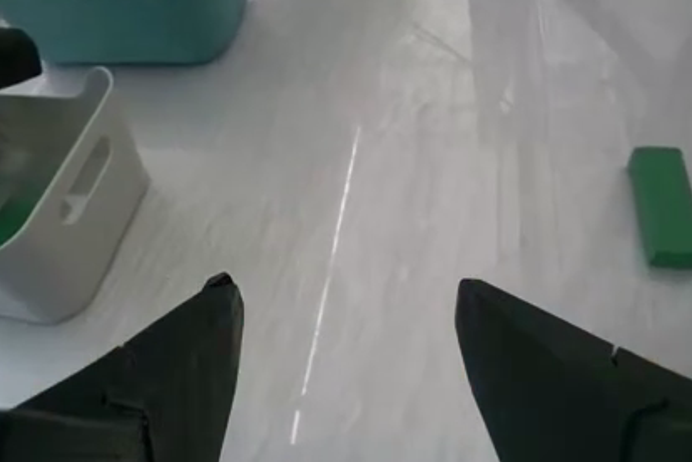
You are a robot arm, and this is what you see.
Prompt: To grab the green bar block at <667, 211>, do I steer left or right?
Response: right

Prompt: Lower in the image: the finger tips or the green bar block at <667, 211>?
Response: the finger tips

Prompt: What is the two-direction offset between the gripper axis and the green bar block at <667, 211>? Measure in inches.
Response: right: 7.7 inches, down: 2.0 inches

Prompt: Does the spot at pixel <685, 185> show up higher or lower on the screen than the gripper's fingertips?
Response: higher

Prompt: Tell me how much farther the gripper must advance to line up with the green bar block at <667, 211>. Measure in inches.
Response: about 7.5 inches

